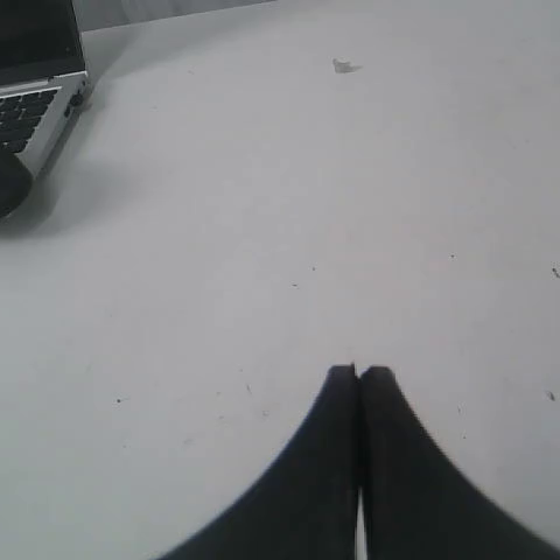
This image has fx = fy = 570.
Still short of the black mouse at (6, 177) after the jaws advance 20 cm straight ahead? -> yes
How far across, left or right, is the black mouse at (6, 177) from the jaws (centimeters)? -> left: 24.8
